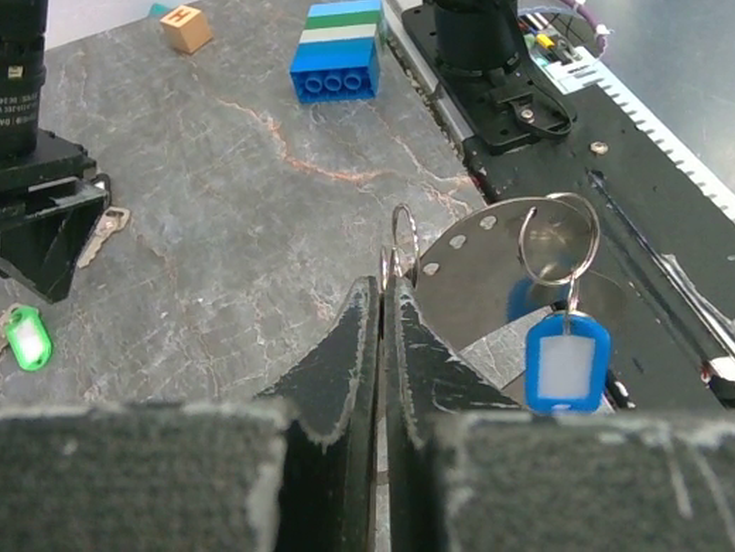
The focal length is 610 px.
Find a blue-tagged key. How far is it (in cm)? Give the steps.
Pixel: (567, 350)
Edges: (527, 362), (609, 364)
Span in the image = √((609 - 527)² + (364 - 362)²) = 82 px
Real span ≈ 2.4 cm
Depth = focal length · real span / span in the image = 610 · 2.4 / 82 = 17.9 cm
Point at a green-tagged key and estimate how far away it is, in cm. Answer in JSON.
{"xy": [26, 331], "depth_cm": 38.4}
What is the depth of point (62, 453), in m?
0.032
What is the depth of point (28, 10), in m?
0.260
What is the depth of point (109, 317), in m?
0.387
